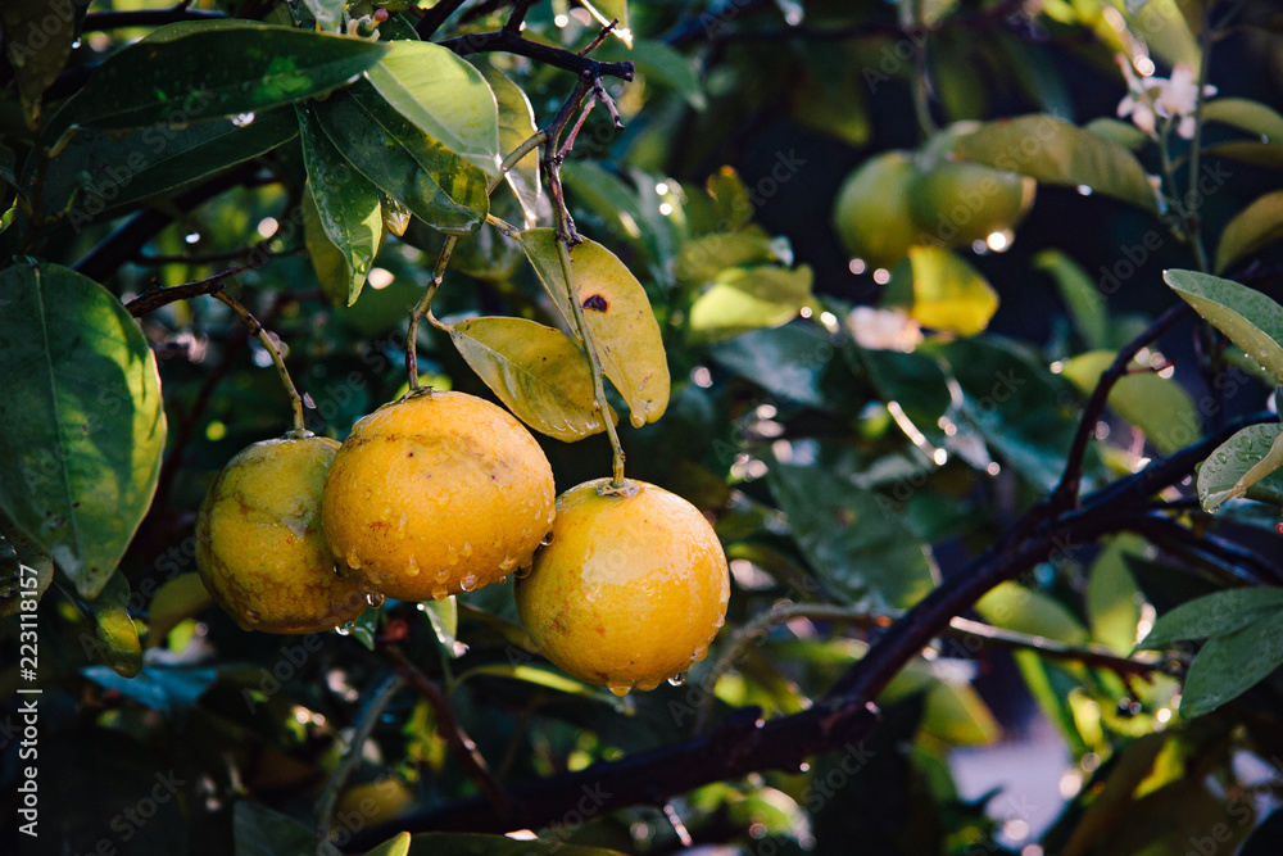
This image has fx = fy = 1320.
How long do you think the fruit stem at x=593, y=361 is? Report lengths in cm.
End to end, the fruit stem at x=593, y=361 spans about 8.2 centimeters.

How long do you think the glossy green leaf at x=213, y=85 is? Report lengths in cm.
End to end, the glossy green leaf at x=213, y=85 spans about 9.6 centimeters.

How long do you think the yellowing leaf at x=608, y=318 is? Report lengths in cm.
End to end, the yellowing leaf at x=608, y=318 spans about 7.2 centimeters.

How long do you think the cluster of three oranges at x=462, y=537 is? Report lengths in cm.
End to end, the cluster of three oranges at x=462, y=537 spans about 16.7 centimeters.

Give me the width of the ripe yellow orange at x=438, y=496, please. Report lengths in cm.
The ripe yellow orange at x=438, y=496 is approximately 7.1 centimeters in width.

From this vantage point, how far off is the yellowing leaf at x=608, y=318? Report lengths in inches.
The camera sees the yellowing leaf at x=608, y=318 at a depth of 17.5 inches.

